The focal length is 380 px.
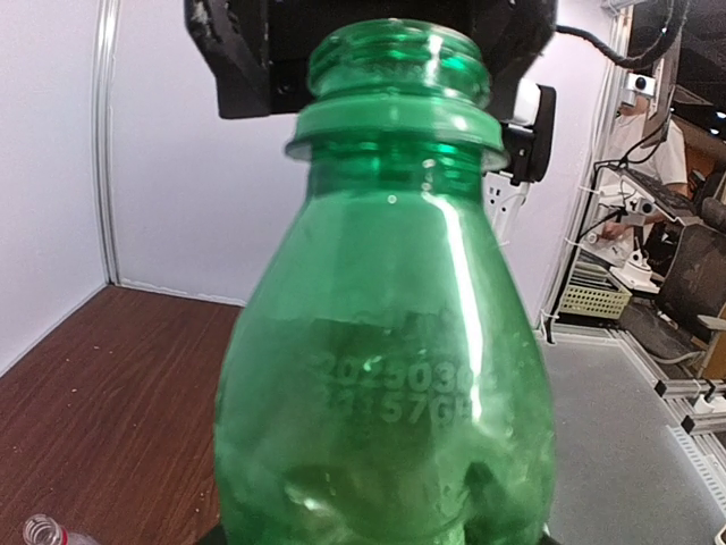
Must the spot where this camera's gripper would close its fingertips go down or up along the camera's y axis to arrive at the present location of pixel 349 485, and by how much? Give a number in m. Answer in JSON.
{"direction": "up", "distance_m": 0.024}

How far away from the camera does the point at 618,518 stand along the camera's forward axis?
0.366m

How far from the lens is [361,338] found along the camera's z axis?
0.175 ft

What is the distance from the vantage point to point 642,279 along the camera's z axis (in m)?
1.115

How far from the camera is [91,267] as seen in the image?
2.275ft

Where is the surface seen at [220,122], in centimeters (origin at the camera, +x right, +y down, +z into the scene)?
(-29.0, -30.8, 64.3)

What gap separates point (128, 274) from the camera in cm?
78.2

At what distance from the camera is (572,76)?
1.920 ft

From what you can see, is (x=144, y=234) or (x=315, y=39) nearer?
(x=315, y=39)

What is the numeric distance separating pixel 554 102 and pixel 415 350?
46.4 centimetres

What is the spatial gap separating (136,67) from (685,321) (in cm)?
243.4

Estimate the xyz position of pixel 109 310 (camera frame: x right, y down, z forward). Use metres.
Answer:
(-0.531, 0.053, 0.644)

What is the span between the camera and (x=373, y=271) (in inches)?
2.18

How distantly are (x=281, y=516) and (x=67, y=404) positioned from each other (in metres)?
0.578

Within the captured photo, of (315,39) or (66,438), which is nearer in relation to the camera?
(315,39)

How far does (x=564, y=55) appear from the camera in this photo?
569mm

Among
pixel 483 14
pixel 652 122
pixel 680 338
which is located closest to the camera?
pixel 483 14

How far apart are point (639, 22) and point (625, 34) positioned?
0.155 feet

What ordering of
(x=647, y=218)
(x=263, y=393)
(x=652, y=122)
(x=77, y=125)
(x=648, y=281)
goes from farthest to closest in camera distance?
(x=648, y=281) > (x=647, y=218) > (x=77, y=125) > (x=652, y=122) > (x=263, y=393)

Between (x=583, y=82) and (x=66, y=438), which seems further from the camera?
(x=583, y=82)

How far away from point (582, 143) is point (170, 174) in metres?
0.829

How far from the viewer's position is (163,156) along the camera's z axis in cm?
67.3

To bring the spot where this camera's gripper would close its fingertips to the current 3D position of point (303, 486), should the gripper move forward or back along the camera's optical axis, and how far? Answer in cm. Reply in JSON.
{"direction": "back", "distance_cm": 4.2}

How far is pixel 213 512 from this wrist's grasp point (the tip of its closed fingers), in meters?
0.361

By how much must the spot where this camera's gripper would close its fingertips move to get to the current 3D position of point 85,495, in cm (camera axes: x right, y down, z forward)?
(-33.1, 18.9, 21.2)

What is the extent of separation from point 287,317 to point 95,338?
0.702 meters

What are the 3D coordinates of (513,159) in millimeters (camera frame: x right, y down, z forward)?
(173, -154, 432)
